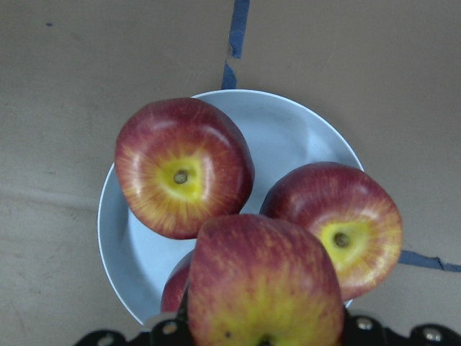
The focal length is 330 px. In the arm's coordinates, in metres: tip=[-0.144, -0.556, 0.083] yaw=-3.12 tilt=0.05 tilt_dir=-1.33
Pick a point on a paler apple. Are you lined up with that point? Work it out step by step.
Paler apple: at (264, 287)
Going straight down, the gripper lands at: (250, 249)
Gap right in the picture ≈ 0.000 m
Gap up in the picture ≈ 0.024 m, ignoring height (the point only appears below the landing spot because of the viewpoint)
Picture right, in the arm's axes = (cos(yaw), sin(yaw)) = (cos(-3.12), sin(-3.12)) = (-1.000, -0.022)
Picture up, in the arm's axes = (-sin(yaw), cos(yaw)) = (0.022, -1.000)
Move = gap right · picture right + gap up · picture up = 0.000 · (-1.000, -0.022) + 0.024 · (0.022, -1.000) = (0.001, -0.024) m
Goal = tip + move = (-0.144, -0.556) + (0.001, -0.024) = (-0.143, -0.580) m
Distance to move = √(0.001² + (-0.024)²) = 0.024 m
Lined up (within 0.02 m)? 0.024 ≥ 0.02, so no
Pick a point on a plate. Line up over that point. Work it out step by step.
Plate: at (287, 136)
Going straight down, the gripper lands at: (250, 249)
Gap right in the picture ≈ 0.025 m
Gap up in the picture ≈ 0.079 m
Picture right, in the arm's axes = (cos(yaw), sin(yaw)) = (cos(-3.12), sin(-3.12)) = (-1.000, -0.022)
Picture up, in the arm's axes = (-sin(yaw), cos(yaw)) = (0.022, -1.000)
Move = gap right · picture right + gap up · picture up = 0.025 · (-1.000, -0.022) + 0.079 · (0.022, -1.000) = (-0.023, -0.080) m
Goal = tip + move = (-0.144, -0.556) + (-0.023, -0.080) = (-0.167, -0.636) m
Distance to move = √((-0.023)² + (-0.080)²) = 0.083 m
Lined up before the move (within 0.02 m)? 0.083 ≥ 0.02, so no
